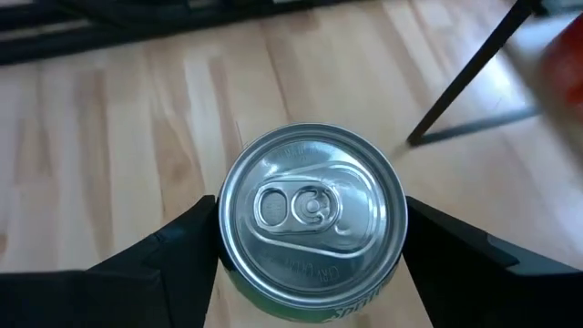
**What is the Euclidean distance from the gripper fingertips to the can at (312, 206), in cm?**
2.1 cm

